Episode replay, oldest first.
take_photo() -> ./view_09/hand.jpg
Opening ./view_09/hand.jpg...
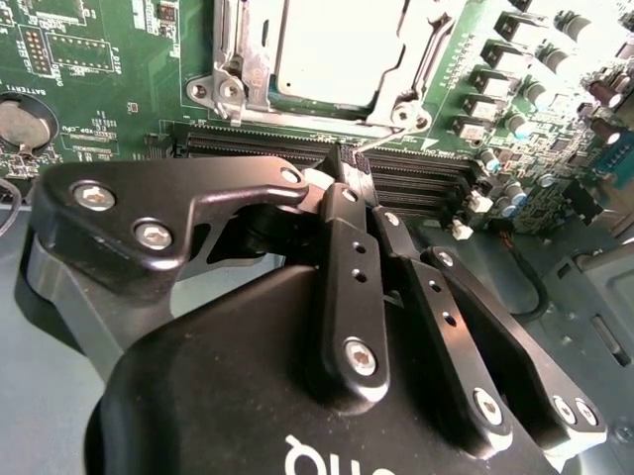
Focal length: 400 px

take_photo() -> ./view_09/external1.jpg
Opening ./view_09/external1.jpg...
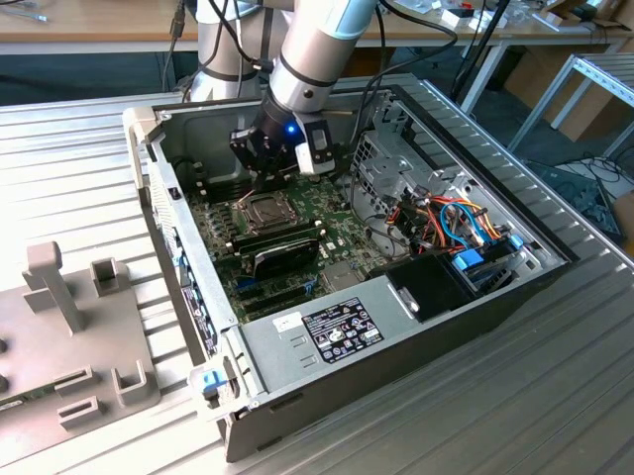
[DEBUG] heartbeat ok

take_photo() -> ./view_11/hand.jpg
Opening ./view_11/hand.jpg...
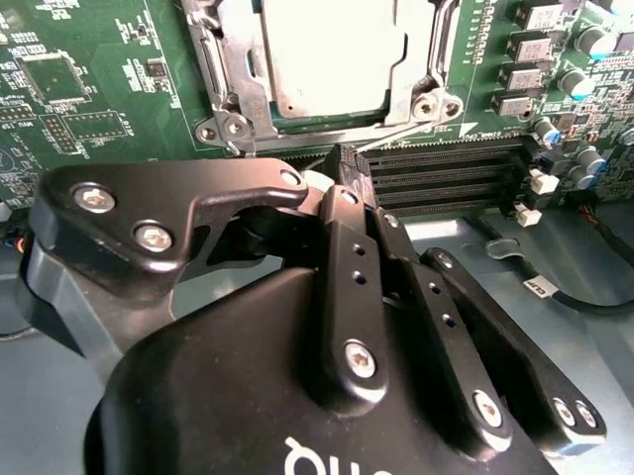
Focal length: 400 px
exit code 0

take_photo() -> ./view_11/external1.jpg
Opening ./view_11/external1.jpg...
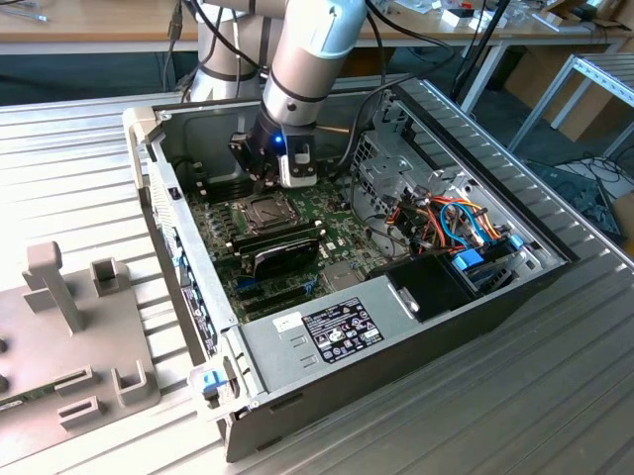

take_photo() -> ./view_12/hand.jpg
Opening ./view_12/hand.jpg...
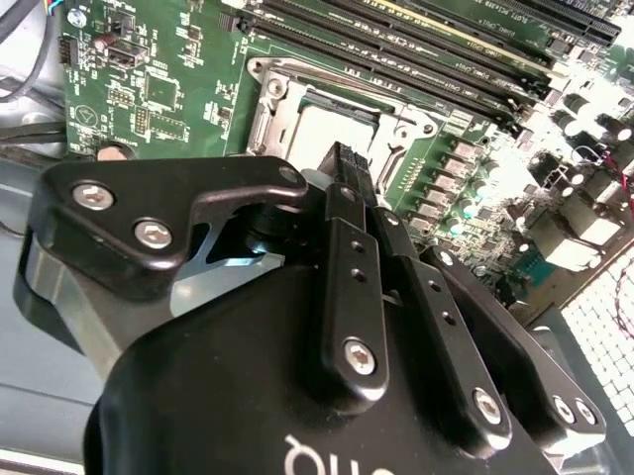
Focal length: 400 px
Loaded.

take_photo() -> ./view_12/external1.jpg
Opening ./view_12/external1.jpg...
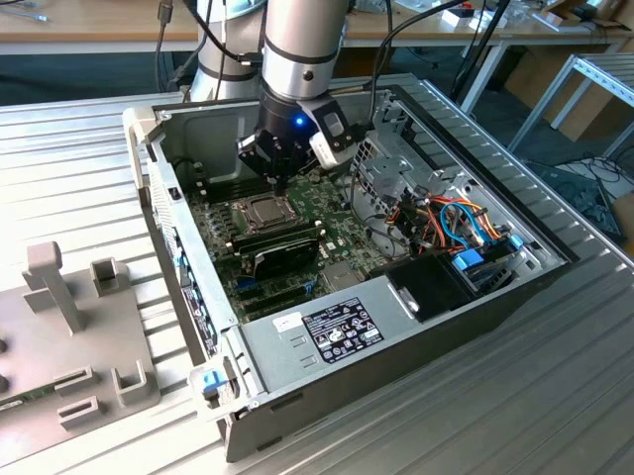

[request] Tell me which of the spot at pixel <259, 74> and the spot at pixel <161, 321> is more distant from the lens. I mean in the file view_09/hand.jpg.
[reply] spot at pixel <259, 74>
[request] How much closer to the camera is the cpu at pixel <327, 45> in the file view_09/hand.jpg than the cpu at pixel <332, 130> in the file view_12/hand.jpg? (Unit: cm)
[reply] 6.9
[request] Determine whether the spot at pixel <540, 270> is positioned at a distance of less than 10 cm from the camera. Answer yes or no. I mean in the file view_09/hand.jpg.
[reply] no
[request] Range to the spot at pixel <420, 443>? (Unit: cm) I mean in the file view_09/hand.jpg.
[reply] 6.7
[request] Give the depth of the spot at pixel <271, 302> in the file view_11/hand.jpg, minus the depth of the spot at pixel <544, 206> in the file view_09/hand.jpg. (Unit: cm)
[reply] -14.5
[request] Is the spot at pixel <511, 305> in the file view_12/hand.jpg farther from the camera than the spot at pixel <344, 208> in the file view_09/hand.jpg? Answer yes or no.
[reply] yes
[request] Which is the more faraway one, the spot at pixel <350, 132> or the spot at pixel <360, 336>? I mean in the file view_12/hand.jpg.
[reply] spot at pixel <350, 132>
